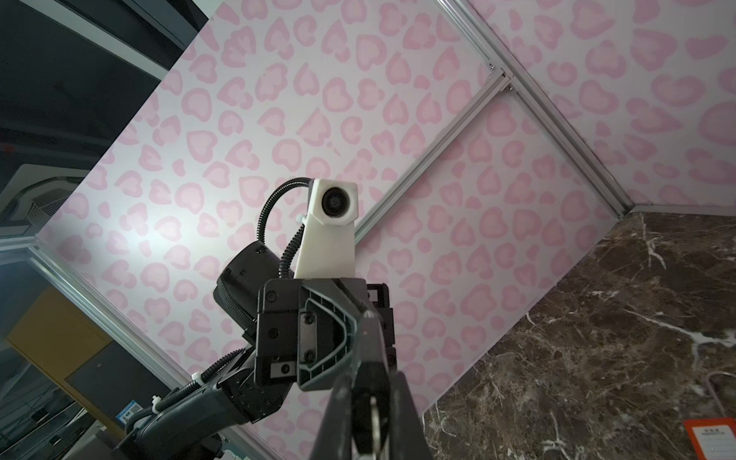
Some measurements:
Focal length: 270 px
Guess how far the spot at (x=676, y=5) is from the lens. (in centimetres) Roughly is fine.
Looks like 34 centimetres.
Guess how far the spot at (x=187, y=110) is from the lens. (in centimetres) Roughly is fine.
Looks like 64 centimetres.
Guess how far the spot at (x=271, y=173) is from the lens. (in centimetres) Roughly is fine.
Looks like 65 centimetres.
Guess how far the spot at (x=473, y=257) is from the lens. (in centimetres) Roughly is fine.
Looks like 67 centimetres.
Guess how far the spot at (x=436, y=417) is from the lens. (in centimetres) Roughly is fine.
Looks like 59 centimetres.
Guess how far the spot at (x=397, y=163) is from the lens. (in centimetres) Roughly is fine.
Looks like 65 centimetres.
